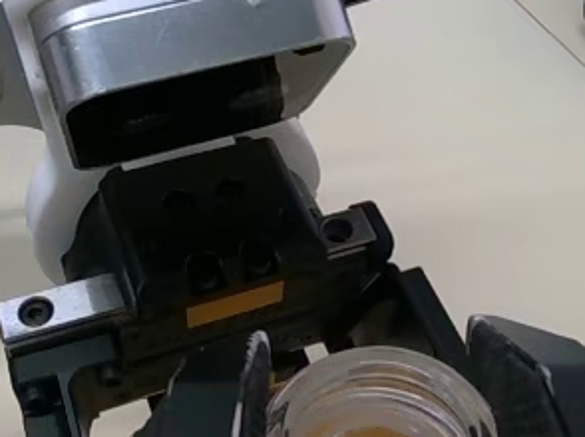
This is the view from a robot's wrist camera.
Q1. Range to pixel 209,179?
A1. I'd say 13.6 cm.

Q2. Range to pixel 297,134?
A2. I'd say 15.7 cm.

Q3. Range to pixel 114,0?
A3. I'd say 9.6 cm.

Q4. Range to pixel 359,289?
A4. I'd say 14.8 cm.

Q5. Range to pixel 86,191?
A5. I'd say 14.1 cm.

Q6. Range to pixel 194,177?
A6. I'd say 13.6 cm.

